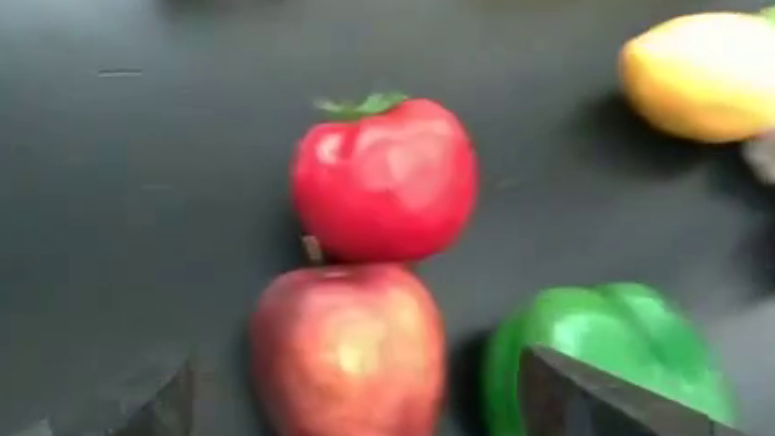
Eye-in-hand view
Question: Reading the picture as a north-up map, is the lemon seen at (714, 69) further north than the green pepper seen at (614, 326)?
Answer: yes

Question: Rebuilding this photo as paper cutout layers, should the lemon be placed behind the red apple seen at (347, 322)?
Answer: yes

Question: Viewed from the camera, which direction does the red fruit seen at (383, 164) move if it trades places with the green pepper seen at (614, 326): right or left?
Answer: right

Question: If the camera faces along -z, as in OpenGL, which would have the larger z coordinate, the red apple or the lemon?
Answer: the red apple

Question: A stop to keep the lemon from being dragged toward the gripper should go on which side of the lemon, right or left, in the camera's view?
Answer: left

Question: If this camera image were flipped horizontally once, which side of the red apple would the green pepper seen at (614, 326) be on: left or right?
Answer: left

